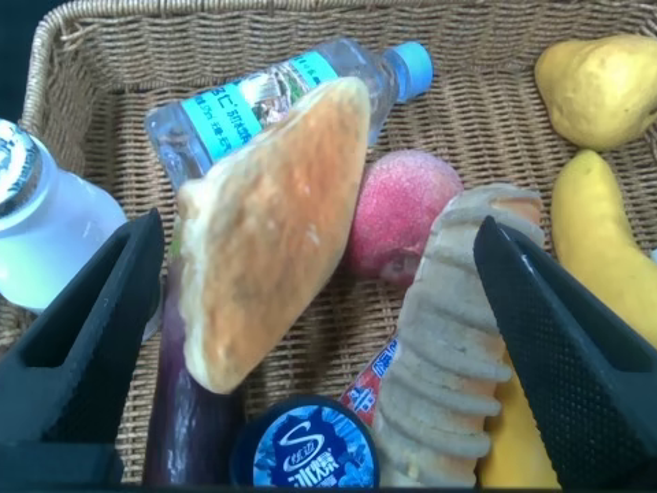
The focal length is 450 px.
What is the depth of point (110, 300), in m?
0.092
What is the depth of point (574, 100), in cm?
27.3
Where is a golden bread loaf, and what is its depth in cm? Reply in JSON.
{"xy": [260, 234], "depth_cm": 18.7}
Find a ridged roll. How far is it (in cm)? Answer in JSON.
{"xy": [452, 329], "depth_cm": 17.1}
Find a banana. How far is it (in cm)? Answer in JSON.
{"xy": [617, 274], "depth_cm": 19.9}
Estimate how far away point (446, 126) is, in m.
0.311
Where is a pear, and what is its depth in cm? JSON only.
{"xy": [604, 82], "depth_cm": 25.8}
